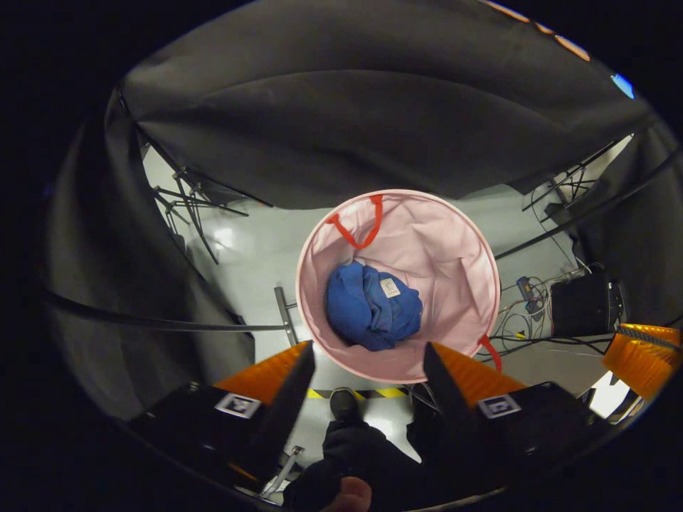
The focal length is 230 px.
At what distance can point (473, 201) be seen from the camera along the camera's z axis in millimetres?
791

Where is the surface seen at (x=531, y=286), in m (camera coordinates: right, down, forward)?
(0.812, 0.151, 0.723)

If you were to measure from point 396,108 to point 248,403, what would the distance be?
0.542m

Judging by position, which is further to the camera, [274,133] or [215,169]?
[215,169]

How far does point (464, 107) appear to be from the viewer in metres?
0.331

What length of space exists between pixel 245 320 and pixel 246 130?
0.790 metres

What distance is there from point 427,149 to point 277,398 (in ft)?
1.919

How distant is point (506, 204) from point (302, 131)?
871 millimetres

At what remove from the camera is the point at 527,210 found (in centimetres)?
75.5

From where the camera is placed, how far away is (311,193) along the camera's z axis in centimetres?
76.2

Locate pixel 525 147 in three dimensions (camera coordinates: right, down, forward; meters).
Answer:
(0.441, -0.316, 0.361)

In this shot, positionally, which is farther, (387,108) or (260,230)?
(260,230)

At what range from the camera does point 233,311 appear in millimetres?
880

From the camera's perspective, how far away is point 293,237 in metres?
0.926

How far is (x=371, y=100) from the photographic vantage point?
0.359 m

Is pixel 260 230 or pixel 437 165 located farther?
pixel 260 230

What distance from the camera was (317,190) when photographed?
0.742m
